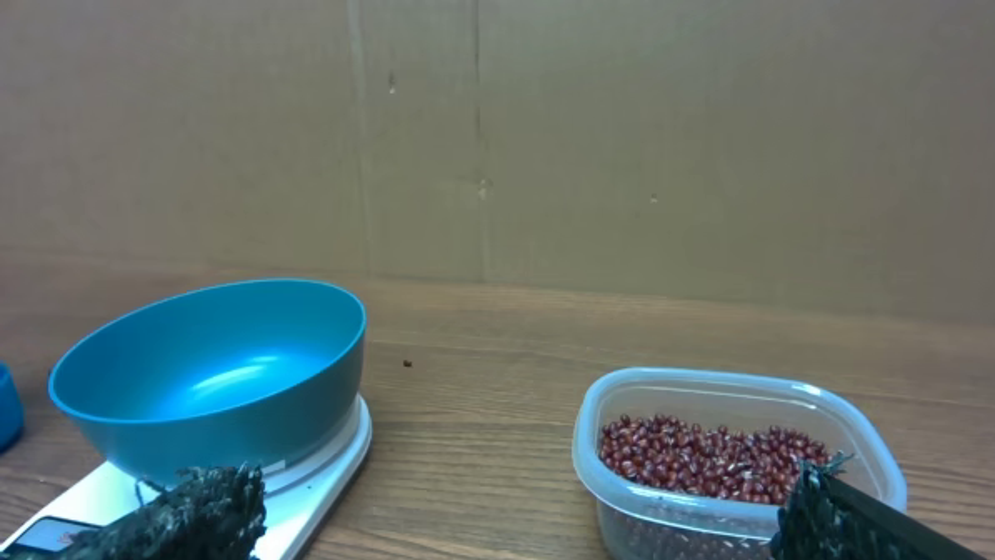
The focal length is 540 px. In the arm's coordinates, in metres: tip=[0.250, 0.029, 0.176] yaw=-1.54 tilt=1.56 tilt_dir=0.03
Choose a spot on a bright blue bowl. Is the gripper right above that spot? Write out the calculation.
Bright blue bowl: pixel (209, 382)
Where the gripper would land: below the picture
Offset right in the picture ≈ -0.227 m
Offset up in the picture ≈ 0.244 m
Picture right, in the arm's axes = (cos(yaw), sin(yaw)) = (cos(-1.54), sin(-1.54)) = (0.031, -1.000)
Picture up, in the arm's axes = (-sin(yaw), cos(yaw)) = (1.000, 0.031)
Move = offset right × picture right + offset up × picture up = -0.227 × (0.031, -1.000) + 0.244 × (1.000, 0.031) = (0.237, 0.235) m
Goal = tip + move = (0.250, 0.029) + (0.237, 0.235) = (0.487, 0.264) m
Distance to move = √(0.237² + 0.235²) = 0.334 m
Lined up (within 0.02 m)? 0.334 ≥ 0.02, so no
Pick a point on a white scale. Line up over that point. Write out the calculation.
White scale: pixel (305, 485)
Where the gripper would land: below the picture
Offset right in the picture ≈ -0.133 m
Offset up in the picture ≈ 0.170 m
Picture right, in the arm's axes = (cos(yaw), sin(yaw)) = (cos(-1.54), sin(-1.54)) = (0.031, -1.000)
Picture up, in the arm's axes = (-sin(yaw), cos(yaw)) = (1.000, 0.031)
Move = offset right × picture right + offset up × picture up = -0.133 × (0.031, -1.000) + 0.170 × (1.000, 0.031) = (0.166, 0.138) m
Goal = tip + move = (0.250, 0.029) + (0.166, 0.138) = (0.416, 0.167) m
Distance to move = √(0.166² + 0.138²) = 0.216 m
Already lined up (within 0.02 m)? 0.216 ≥ 0.02, so no
